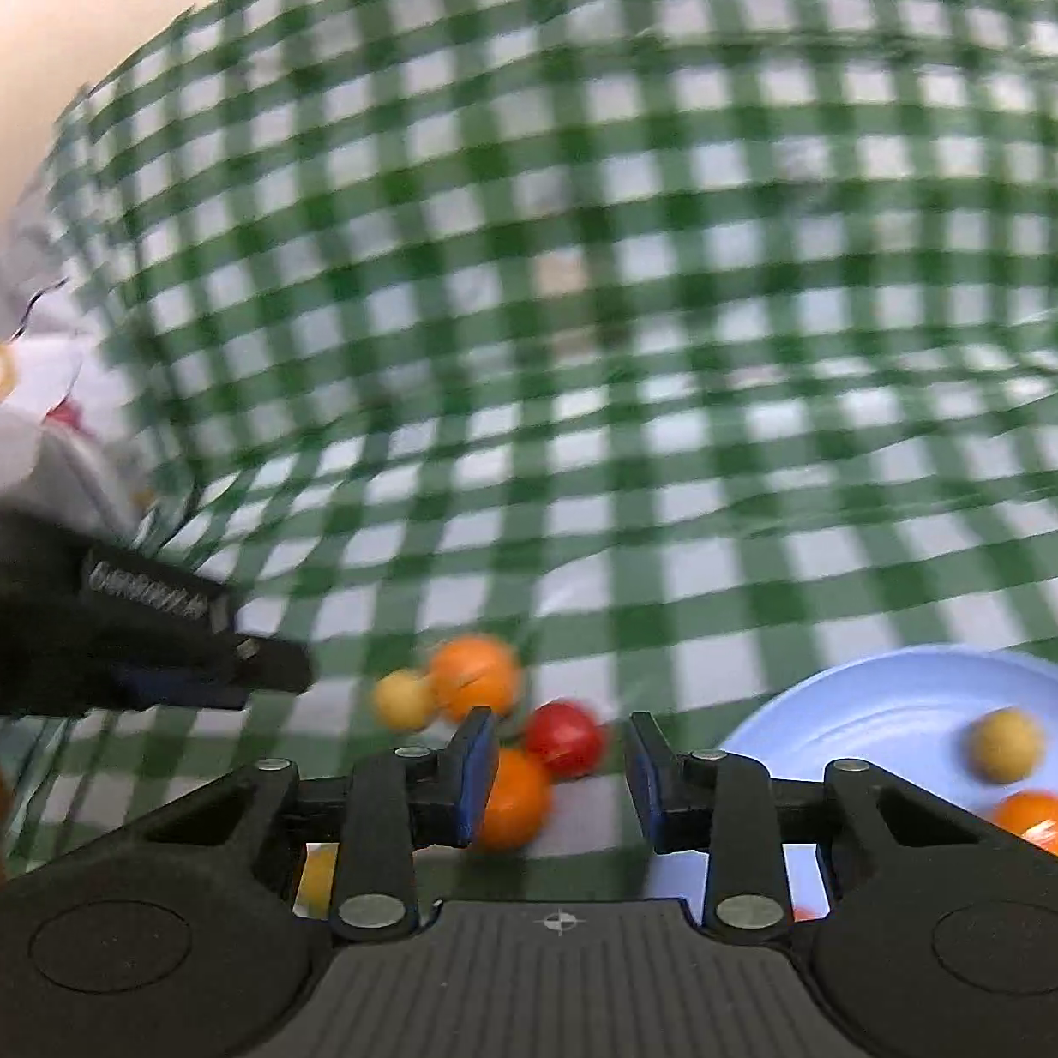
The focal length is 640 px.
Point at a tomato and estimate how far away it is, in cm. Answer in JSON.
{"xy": [565, 736], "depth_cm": 23.2}
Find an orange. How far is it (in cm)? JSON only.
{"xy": [522, 791], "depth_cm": 21.9}
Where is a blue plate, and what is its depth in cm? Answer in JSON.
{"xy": [898, 710], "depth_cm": 21.3}
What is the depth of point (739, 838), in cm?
7.3
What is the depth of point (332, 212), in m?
0.379
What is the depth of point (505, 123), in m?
0.343
